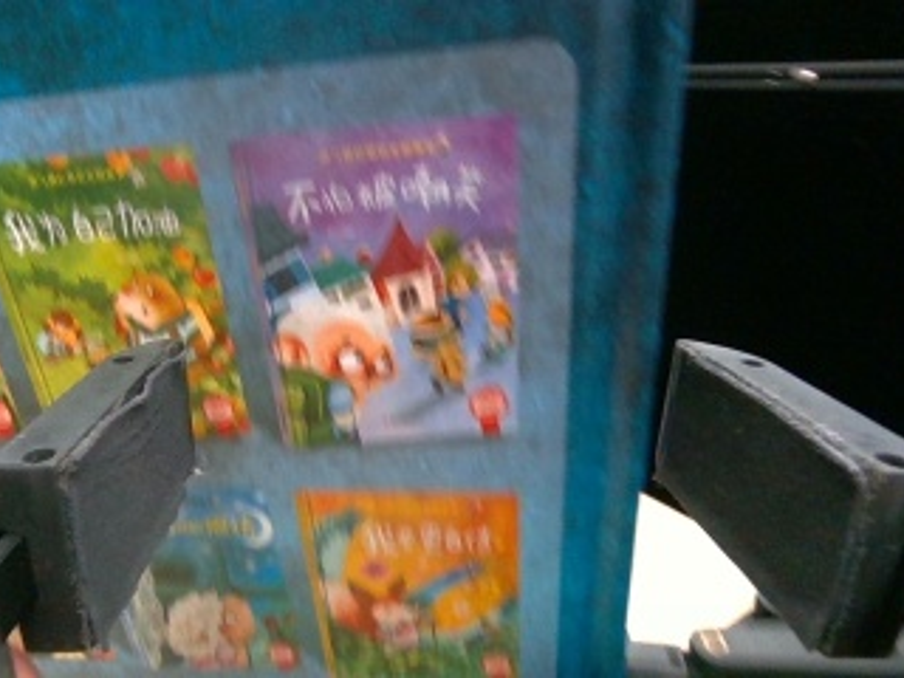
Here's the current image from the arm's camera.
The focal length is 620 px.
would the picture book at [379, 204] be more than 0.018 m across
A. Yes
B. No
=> A.
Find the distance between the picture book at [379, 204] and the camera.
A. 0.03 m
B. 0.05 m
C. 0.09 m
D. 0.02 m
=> C.
